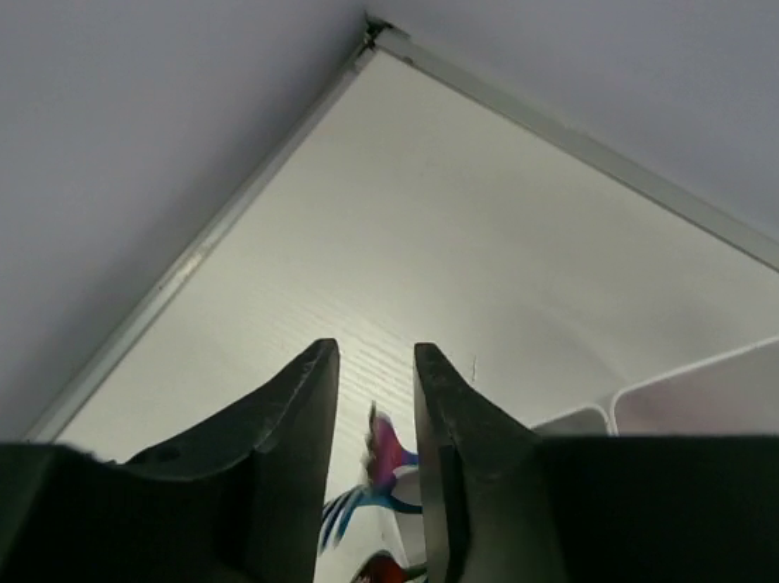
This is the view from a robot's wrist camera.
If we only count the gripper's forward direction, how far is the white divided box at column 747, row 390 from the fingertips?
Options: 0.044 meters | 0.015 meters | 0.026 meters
0.044 meters
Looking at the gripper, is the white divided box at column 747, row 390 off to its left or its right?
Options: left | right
right
